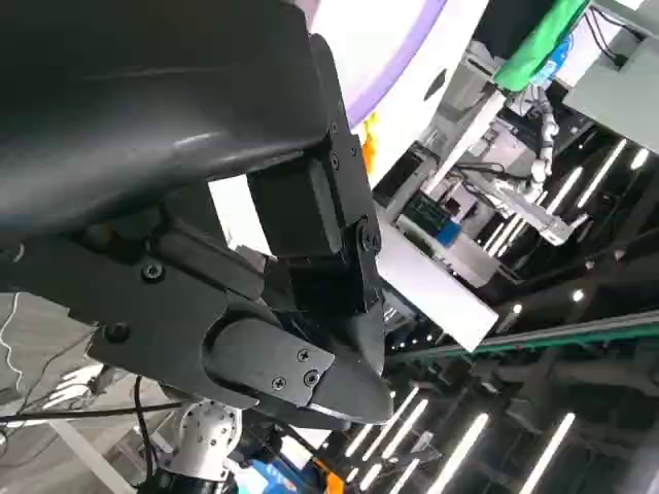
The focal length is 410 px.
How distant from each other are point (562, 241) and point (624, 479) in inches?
67.99

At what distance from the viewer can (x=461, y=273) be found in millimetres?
5312

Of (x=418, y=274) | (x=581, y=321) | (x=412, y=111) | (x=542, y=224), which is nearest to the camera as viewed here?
(x=412, y=111)

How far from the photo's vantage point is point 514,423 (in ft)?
12.34

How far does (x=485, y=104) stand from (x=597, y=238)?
4406 mm

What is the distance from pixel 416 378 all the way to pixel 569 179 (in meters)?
3.22

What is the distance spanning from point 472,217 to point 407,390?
94.78 inches

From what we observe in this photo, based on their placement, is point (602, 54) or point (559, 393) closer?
point (602, 54)

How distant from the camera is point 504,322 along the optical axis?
4.75m

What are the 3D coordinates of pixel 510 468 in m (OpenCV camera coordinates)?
(1.537, 1.943, 3.522)

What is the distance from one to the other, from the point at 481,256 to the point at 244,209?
532.4cm

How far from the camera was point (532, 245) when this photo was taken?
5.23 m

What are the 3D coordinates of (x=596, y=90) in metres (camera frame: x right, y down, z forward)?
(0.769, -0.468, 1.178)

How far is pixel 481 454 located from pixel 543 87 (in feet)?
11.08

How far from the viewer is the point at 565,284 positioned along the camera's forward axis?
4.19 meters

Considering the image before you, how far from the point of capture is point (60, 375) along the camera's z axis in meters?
1.62

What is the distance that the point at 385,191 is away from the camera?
101.84 inches

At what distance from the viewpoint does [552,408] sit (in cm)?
348.0

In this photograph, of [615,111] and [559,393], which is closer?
[615,111]

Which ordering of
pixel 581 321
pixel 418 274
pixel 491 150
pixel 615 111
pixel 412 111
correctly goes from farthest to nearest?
pixel 491 150, pixel 581 321, pixel 418 274, pixel 615 111, pixel 412 111

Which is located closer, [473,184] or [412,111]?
[412,111]

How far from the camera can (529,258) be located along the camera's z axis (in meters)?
5.21

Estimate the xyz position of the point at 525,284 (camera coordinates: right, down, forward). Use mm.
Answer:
(2340, 445, 4961)
